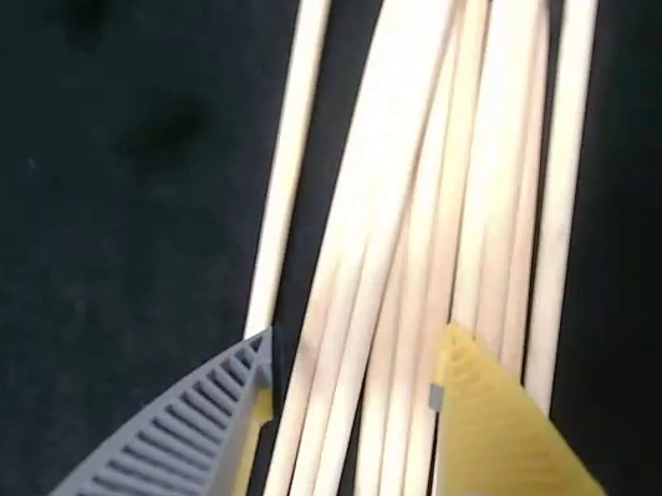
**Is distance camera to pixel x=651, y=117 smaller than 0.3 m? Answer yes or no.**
yes

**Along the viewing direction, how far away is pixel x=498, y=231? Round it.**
0.12 m

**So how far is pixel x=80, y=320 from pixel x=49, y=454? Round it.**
0.04 m

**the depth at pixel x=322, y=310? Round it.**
0.12 m

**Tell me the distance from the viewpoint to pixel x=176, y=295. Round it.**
0.13 m

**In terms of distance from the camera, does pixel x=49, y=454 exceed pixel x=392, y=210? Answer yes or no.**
yes

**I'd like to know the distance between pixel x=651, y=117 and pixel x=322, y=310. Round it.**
0.08 m

